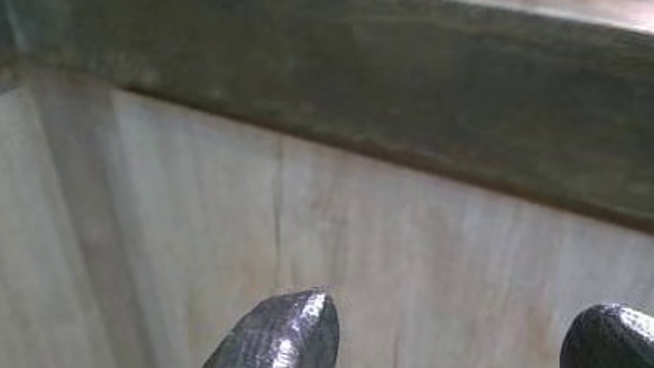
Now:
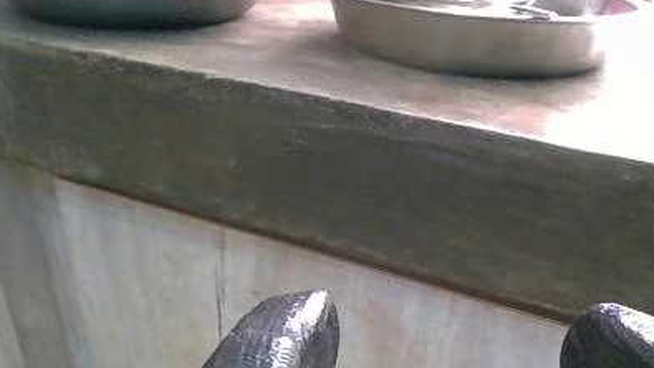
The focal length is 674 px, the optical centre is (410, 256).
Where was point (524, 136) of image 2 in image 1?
[603, 23]
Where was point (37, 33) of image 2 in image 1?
out of view
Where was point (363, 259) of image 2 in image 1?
[426, 163]
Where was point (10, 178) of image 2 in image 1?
[68, 88]
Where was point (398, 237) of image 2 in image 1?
[463, 138]
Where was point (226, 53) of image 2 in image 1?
out of view
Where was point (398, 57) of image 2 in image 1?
out of view
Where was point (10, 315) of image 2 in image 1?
[73, 229]
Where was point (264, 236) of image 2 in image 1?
[323, 141]
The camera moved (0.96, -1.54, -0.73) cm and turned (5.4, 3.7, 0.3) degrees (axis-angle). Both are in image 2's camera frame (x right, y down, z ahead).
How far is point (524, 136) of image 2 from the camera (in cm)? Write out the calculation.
Match in image 1: (603, 23)
Lens distortion: small
With the camera's turn undone = (603, 23) rotated by (-5.4, -3.7, -0.3) degrees = (551, 94)
Shift in y = 94 - 136 = -42 px
Pixels from centre = 94 - 256 = -162 px
Depth = (focal length × move down - pixels from centre × move ahead) / shift = (674 × (-1.54) - (-162) × (-0.73)) / (-42) = (-1037.96 - 118.26) / (-42) = -1156.22 / (-42) = 27.5 cm
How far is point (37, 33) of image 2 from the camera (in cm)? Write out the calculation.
Match in image 1: out of view, so can't triangulate
Depth by eye ≈ 36.2 cm
